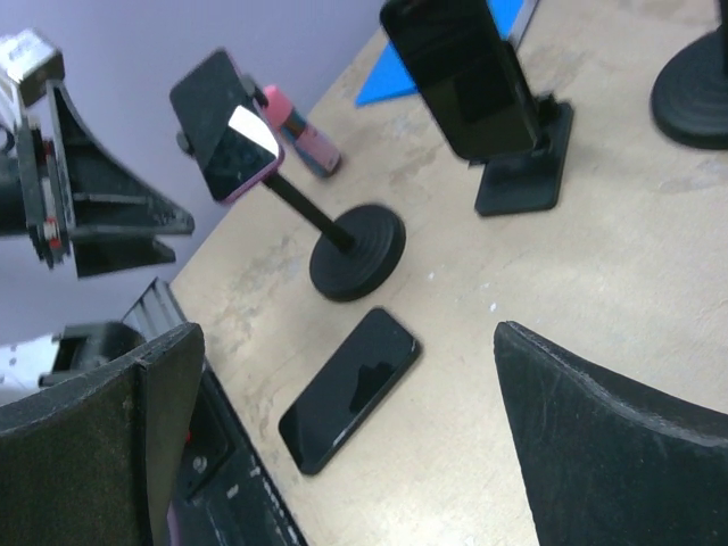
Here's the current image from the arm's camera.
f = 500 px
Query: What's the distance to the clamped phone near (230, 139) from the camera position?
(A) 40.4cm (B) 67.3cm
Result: (A) 40.4cm
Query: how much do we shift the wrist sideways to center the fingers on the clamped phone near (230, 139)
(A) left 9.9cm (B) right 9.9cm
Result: (A) left 9.9cm
